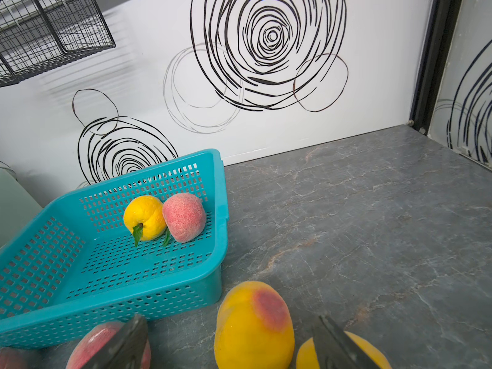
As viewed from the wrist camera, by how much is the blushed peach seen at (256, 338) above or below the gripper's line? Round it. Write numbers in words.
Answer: down nine centimetres
